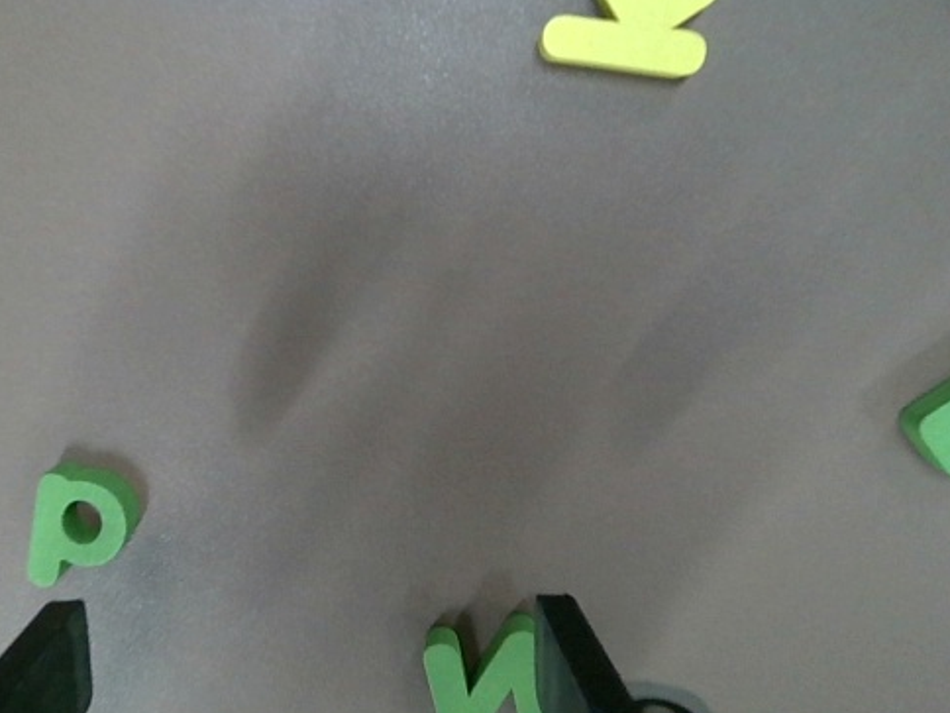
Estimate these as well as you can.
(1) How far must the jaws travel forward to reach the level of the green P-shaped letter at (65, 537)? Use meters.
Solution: 0.028 m.
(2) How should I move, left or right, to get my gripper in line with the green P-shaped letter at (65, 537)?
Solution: Left.
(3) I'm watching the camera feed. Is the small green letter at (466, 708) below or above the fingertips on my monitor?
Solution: Below.
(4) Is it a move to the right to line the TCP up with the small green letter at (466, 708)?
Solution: Yes.
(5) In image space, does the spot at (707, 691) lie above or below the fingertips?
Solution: Below.
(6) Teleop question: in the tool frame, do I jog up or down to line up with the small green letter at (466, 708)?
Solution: Down.
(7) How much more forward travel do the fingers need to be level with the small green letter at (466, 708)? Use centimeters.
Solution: 2.3 cm.
